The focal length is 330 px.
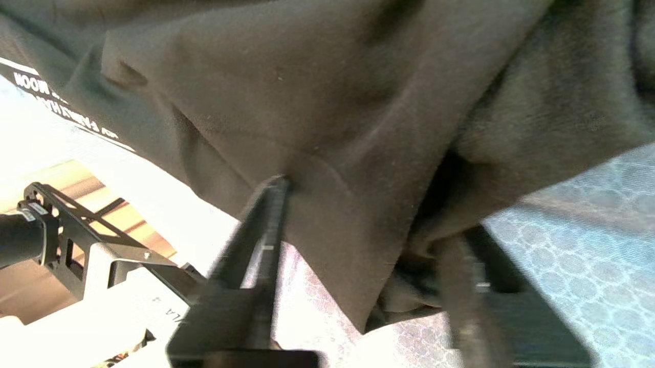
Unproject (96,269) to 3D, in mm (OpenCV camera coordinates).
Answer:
(-353, 128, 494)

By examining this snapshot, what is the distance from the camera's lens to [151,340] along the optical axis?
394 millimetres

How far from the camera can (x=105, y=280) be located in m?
0.487

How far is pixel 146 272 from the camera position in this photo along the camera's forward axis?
468 millimetres

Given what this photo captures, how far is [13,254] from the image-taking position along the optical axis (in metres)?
0.485

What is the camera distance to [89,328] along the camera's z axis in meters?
0.368

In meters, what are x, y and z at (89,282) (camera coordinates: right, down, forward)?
(-0.374, 0.151, 0.507)

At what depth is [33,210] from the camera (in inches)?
20.20

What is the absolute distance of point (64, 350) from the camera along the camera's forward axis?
34.1 cm

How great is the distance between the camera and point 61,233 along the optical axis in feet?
1.732

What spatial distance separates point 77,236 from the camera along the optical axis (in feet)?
1.676

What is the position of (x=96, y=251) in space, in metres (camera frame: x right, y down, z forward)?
(-0.350, 0.099, 0.489)
